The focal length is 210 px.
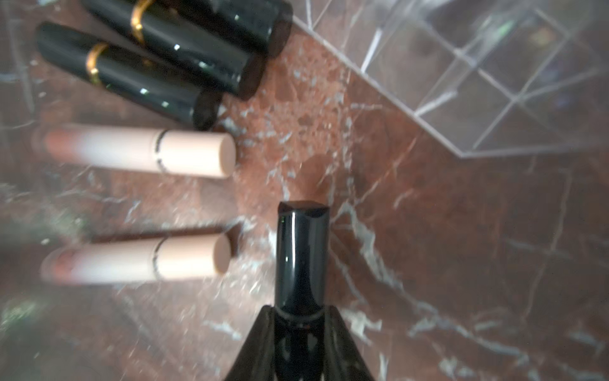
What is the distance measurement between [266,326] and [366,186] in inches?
2.73

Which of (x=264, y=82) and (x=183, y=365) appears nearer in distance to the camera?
(x=264, y=82)

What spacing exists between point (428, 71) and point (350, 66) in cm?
3.3

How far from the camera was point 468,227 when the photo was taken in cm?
9.8

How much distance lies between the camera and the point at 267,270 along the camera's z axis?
11.1cm

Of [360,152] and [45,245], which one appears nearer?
[360,152]

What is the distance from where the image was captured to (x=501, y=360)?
0.102 meters

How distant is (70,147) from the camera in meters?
0.100

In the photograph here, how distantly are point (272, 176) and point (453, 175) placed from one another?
0.083 meters

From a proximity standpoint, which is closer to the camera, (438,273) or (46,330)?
(438,273)

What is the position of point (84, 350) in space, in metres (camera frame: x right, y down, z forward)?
(-0.129, 0.090, 0.129)

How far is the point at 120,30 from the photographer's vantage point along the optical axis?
0.092 metres

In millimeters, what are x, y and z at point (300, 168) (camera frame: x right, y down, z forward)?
(2, -11, 104)

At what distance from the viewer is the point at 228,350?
118mm

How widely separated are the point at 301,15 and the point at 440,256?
0.122 meters

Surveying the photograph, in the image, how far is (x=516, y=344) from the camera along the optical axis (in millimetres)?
101

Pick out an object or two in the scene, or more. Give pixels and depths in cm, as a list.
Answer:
- black lipstick (301, 251): 7.5 cm

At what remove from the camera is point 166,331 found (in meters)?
0.122
